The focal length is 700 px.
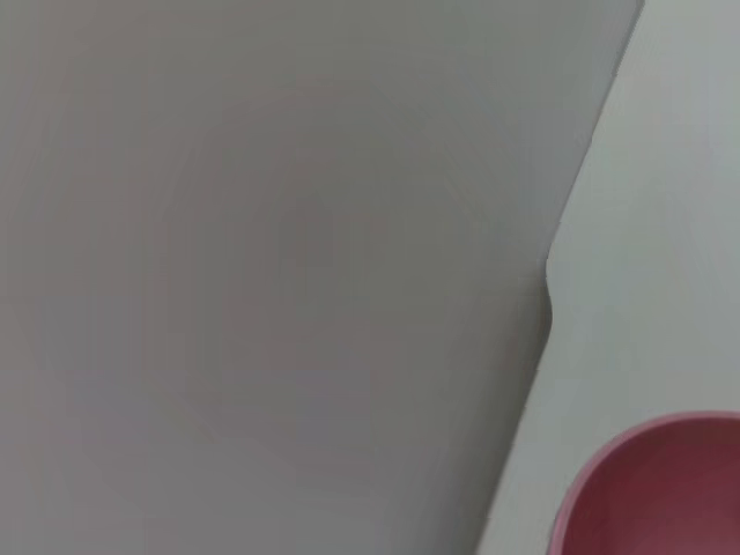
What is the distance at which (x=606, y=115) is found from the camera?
0.514 m

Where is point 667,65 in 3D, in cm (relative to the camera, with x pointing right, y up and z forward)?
(21.1, 14.9, 49.3)

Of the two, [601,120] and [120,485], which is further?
[601,120]

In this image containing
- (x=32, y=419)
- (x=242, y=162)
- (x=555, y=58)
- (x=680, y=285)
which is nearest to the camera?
(x=32, y=419)

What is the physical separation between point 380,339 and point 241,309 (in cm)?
9.3

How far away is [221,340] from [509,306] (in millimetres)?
208

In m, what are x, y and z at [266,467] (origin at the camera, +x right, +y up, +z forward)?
(-0.050, -0.099, 0.373)

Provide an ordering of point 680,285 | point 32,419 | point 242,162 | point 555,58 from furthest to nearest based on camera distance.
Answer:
point 555,58 > point 680,285 > point 242,162 > point 32,419

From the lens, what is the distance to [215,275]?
348mm

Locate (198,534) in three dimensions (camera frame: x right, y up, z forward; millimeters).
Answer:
(-81, -126, 352)

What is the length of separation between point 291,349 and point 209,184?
9.8 centimetres

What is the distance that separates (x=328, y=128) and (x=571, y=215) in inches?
7.96

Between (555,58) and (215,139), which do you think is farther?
(555,58)

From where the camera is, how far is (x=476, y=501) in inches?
18.12

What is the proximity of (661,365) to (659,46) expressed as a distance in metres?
0.247

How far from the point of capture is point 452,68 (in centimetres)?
43.2

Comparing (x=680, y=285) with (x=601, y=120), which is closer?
(x=680, y=285)

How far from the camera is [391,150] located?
407 millimetres

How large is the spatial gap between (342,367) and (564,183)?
219mm

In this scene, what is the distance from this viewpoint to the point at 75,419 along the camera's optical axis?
0.314m

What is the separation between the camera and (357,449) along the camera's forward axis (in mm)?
406

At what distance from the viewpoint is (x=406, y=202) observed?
0.417m

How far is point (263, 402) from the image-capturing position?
0.369 meters
